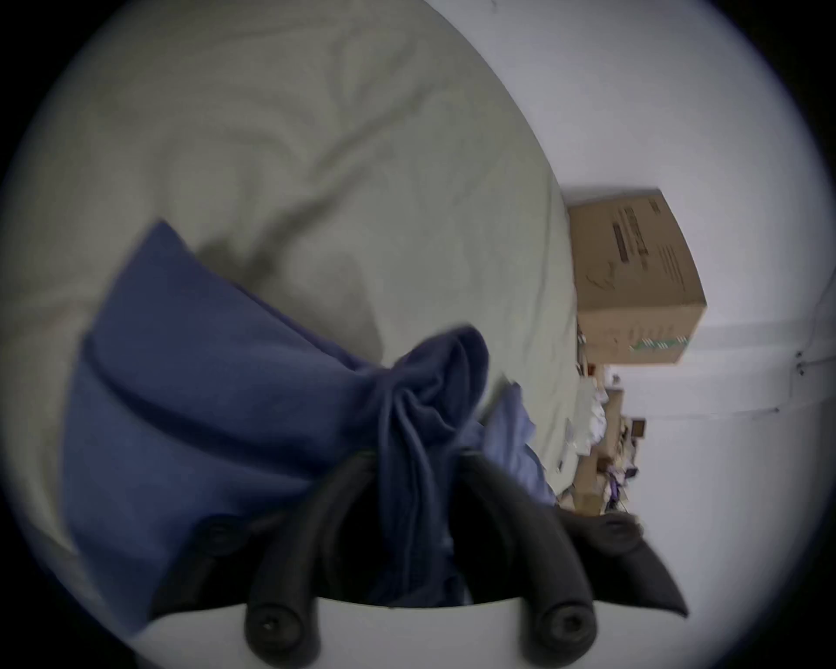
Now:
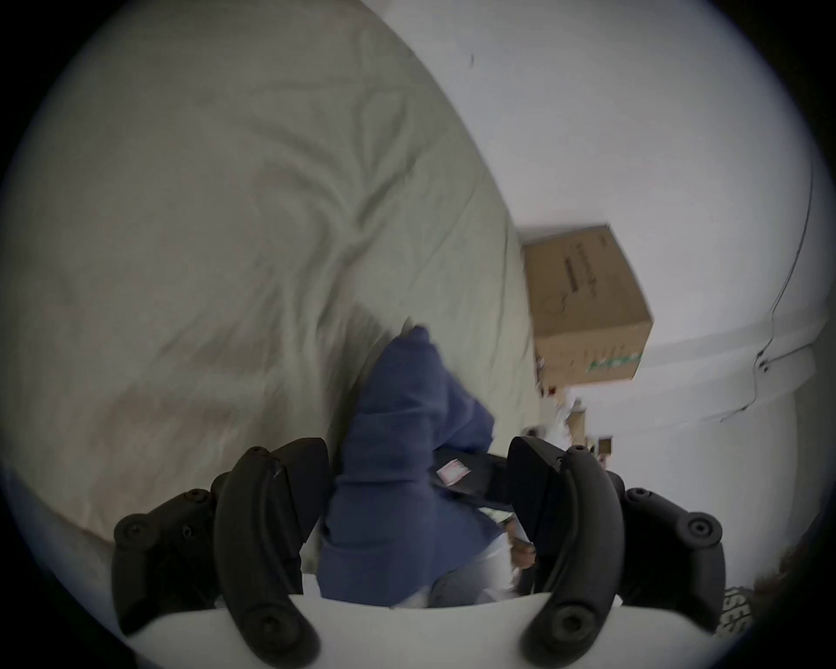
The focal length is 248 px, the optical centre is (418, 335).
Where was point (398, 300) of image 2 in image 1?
[387, 277]
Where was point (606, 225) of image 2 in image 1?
[658, 190]
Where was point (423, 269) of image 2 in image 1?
[433, 231]
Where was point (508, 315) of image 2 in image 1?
[550, 286]
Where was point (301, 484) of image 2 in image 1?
on the gripper
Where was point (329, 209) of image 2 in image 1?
[271, 160]
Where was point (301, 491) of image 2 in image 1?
on the gripper
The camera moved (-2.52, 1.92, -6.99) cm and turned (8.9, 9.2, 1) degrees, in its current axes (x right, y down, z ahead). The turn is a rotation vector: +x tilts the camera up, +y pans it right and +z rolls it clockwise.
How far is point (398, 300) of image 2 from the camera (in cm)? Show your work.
Match in image 1: (387, 277)
Lens distortion: small
Without the rotation = (387, 277) rotated by (-8.9, -9.2, -1) degrees = (346, 316)
Parallax in x = 346 - 398 = -52 px
Pixels from centre = 346 - 418 = -72 px
Depth = (focal length * move right - pixels from centre * move ahead) / parallax = (248 * (-2.52) - (-72) * (-6.99)) / (-52) = (-624.96 - 503.28) / (-52) = -1128.24 / (-52) = 21.7 cm
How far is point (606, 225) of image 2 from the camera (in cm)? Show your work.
Match in image 1: (658, 190)
Lens distortion: too large to triangulate
Depth by eye ≈ 93.4 cm
